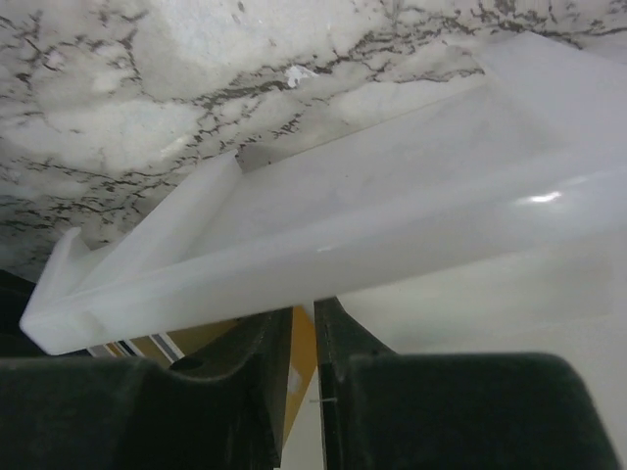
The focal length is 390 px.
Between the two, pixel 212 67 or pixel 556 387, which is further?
pixel 212 67

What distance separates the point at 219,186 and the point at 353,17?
0.214ft

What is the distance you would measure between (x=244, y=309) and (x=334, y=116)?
7.0cm

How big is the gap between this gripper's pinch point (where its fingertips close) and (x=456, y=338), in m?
0.07

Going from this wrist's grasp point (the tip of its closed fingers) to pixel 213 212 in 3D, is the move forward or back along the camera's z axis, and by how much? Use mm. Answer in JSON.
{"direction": "back", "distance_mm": 26}

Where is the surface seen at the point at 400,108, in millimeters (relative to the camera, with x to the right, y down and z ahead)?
(26, -40, 120)

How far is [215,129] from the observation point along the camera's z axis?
0.13 m

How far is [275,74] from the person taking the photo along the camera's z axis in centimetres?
11.9

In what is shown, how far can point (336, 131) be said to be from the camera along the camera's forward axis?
126 millimetres

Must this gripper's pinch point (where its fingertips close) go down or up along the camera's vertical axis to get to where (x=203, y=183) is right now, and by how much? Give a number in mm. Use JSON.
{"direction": "up", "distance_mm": 37}

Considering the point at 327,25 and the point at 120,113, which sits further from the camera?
the point at 120,113

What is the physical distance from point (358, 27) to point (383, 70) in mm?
14

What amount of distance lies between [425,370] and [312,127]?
10.6 cm

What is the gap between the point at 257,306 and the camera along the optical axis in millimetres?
85

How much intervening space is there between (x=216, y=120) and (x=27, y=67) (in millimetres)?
65

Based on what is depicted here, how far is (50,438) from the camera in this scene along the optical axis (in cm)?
2.9

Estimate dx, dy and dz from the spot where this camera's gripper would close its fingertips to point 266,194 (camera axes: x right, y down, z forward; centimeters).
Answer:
(-0.9, -3.3, -3.2)

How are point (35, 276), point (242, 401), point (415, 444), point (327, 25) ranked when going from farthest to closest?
point (35, 276) → point (327, 25) → point (242, 401) → point (415, 444)

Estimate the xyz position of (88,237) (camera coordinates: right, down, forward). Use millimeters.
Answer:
(-98, 0, 163)

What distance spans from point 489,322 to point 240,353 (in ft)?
0.39

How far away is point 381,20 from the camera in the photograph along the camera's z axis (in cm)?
10.7

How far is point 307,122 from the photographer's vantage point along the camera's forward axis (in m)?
0.13

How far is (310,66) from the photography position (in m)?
0.12

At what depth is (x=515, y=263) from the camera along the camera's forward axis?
14.4 cm

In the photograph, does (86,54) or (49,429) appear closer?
(49,429)

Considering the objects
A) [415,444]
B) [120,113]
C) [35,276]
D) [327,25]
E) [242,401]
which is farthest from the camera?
[35,276]

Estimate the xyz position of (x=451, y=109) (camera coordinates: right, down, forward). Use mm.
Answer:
(39, -37, 109)
